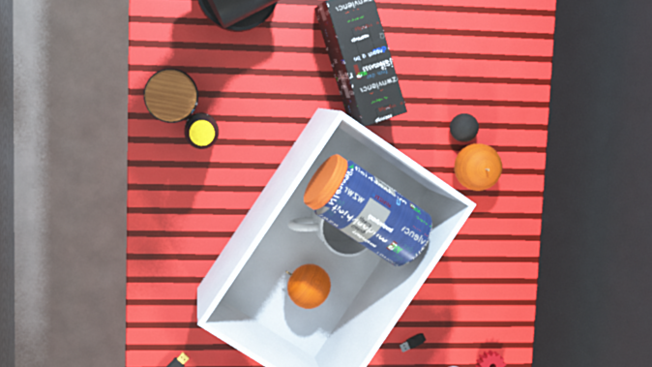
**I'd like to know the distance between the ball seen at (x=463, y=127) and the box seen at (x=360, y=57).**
18.9 centimetres

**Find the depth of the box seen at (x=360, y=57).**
98.7 centimetres

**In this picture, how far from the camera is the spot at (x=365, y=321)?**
103.0 centimetres

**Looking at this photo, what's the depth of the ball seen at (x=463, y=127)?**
107.9 centimetres

